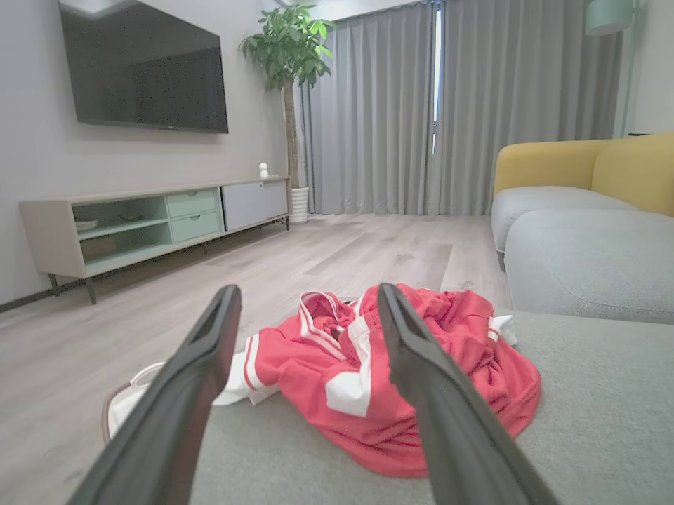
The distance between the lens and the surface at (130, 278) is 1.934 metres.
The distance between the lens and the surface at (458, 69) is 3.457 metres.
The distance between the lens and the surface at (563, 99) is 3.224 metres.
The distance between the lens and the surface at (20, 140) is 1.509 metres.
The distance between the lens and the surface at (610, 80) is 3.075 metres.
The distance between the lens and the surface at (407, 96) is 3.663 metres.
